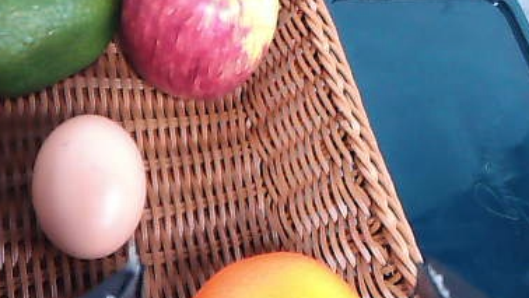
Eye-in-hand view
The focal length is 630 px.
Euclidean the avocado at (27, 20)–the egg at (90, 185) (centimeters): 7.2
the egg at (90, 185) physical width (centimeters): 4.2
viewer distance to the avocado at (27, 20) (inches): 10.1
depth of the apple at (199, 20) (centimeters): 26.7
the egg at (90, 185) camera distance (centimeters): 24.4
